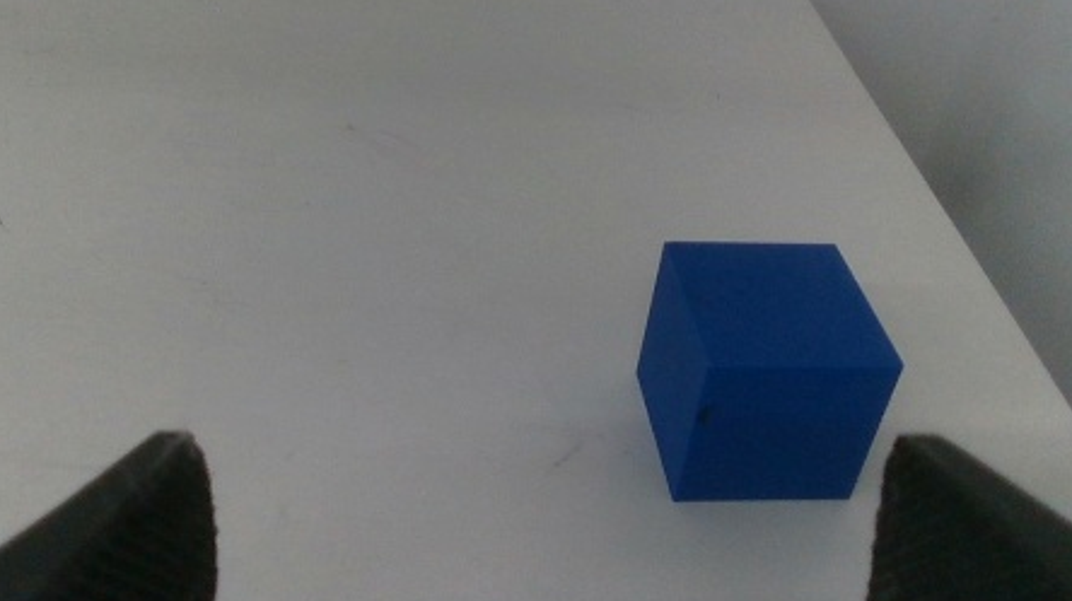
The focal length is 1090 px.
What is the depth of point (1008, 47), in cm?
61.6
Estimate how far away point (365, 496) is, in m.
0.29
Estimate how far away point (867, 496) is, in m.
0.31
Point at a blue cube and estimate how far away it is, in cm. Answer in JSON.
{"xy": [768, 363], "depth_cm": 27.1}
